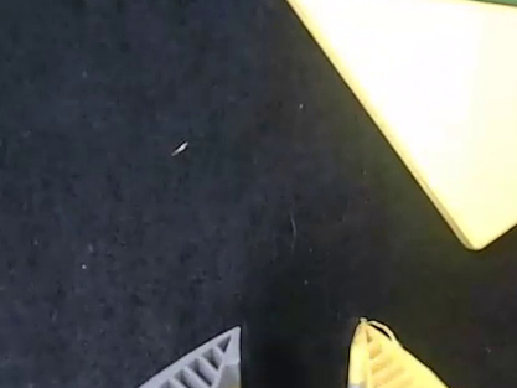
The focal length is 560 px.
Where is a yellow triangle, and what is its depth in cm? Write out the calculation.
Location: (476, 93)
Endpoints: (453, 229), (487, 4)
Size in the image = sqrt((487 - 453)**2 + (229 - 4)**2) = 228 px
Physical size ~ 4.4 cm
Distance from the camera = focal length * physical size / size in the image = 560 * 4.4 / 228 = 10.8 cm
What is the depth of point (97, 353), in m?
0.132
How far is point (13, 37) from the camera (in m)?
0.125
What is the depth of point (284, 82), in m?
0.122
